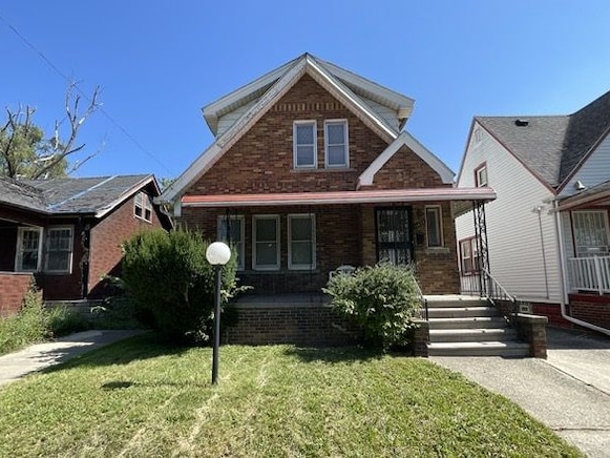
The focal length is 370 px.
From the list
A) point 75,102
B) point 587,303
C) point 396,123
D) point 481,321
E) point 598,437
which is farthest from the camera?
point 75,102

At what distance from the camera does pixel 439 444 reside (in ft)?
12.5

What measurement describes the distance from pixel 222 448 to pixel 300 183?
29.5ft

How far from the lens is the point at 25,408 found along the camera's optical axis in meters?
4.79

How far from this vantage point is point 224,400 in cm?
485

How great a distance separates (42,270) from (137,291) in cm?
867

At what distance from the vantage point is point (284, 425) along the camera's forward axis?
4169 millimetres

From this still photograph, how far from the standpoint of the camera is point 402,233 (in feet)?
34.9

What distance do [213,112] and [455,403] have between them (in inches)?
474

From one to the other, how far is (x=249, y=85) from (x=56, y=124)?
23.6 m

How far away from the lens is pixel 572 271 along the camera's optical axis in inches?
453

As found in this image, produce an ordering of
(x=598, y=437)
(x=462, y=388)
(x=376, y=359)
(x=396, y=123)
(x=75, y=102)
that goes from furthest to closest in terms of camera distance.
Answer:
(x=75, y=102) > (x=396, y=123) > (x=376, y=359) > (x=462, y=388) > (x=598, y=437)

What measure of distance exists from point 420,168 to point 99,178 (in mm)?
15813

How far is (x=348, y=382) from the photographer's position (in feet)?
18.1

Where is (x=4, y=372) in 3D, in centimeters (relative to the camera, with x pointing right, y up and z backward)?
(-551, -263, -678)

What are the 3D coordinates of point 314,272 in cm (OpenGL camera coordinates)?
(28, -130, -1120)

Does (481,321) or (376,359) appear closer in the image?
(376,359)

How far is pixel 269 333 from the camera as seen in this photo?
8471mm

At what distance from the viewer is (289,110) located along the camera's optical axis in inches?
485

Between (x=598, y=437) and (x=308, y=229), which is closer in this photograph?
(x=598, y=437)

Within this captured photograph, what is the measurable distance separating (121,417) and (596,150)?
577 inches

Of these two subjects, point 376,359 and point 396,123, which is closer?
point 376,359

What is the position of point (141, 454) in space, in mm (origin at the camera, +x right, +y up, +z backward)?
(-1613, -2217, -3663)
